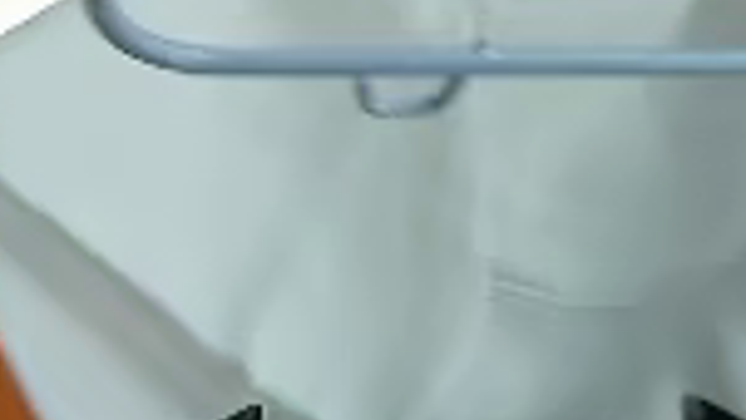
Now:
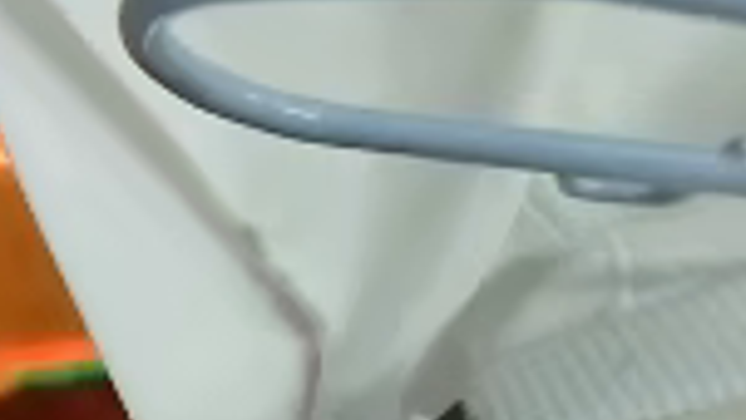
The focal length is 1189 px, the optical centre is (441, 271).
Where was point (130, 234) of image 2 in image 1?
[76, 406]
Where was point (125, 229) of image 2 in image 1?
[71, 402]
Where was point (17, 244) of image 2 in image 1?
out of view
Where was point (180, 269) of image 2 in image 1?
out of view
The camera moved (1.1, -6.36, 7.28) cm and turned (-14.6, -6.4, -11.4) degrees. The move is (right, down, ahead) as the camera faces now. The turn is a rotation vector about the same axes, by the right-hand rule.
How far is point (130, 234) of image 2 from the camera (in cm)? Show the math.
Match in image 1: (76, 406)
Lens distortion: small
With the camera's turn undone = (76, 406) rotated by (14.6, 6.4, 11.4) degrees = (225, 43)
Shift in y = 43 - 234 = -191 px
Pixels from centre = 43 - 271 = -228 px
Depth = (focal length * move down - pixels from centre * move ahead) / shift = (1189 * (-6.36) - (-228) * 7.28) / (-191) = (-7562.04 - (-1659.84)) / (-191) = -5902.2 / (-191) = 30.9 cm
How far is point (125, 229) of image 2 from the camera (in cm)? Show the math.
Match in image 1: (71, 402)
Lens distortion: small
With the camera's turn undone = (71, 402) rotated by (14.6, 6.4, 11.4) degrees = (221, 38)
Shift in y = 38 - 229 = -191 px
Pixels from centre = 38 - 271 = -233 px
Depth = (focal length * move down - pixels from centre * move ahead) / shift = (1189 * (-6.36) - (-233) * 7.28) / (-191) = (-7562.04 - (-1696.24)) / (-191) = -5865.8 / (-191) = 30.7 cm
